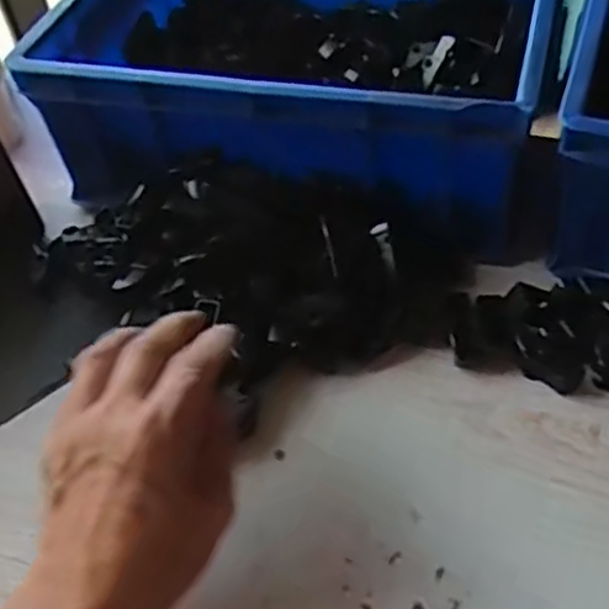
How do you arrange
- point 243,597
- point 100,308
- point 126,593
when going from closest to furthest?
1. point 126,593
2. point 243,597
3. point 100,308

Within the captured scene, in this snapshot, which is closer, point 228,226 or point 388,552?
point 388,552

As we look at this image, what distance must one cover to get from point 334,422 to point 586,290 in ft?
0.550

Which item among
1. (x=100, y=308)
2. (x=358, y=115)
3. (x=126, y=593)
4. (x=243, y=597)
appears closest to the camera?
(x=126, y=593)

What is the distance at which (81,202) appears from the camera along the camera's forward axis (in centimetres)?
61.9

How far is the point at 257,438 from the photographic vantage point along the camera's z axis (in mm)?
460

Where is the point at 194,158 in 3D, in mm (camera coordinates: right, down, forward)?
(-72, -96, 525)

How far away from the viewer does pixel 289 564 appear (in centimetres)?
41.1

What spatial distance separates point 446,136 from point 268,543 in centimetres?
24.7

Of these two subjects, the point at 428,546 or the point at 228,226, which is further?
the point at 228,226

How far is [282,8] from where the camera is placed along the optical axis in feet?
2.275

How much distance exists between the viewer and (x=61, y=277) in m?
0.547

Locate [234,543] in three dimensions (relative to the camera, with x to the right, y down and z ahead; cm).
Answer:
(-3.5, 12.2, 41.7)

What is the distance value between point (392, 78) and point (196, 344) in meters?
0.312

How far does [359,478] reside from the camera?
44.5cm

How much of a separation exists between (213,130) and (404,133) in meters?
0.123

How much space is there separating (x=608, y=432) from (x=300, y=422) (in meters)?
0.173

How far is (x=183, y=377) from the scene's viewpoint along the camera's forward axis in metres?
0.377

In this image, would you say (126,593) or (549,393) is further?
(549,393)

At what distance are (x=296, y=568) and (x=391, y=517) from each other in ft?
0.185

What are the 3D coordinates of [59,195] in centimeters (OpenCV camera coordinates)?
(-18.9, -8.5, 62.7)

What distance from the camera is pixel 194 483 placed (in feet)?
1.172

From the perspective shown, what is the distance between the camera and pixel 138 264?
0.516 metres
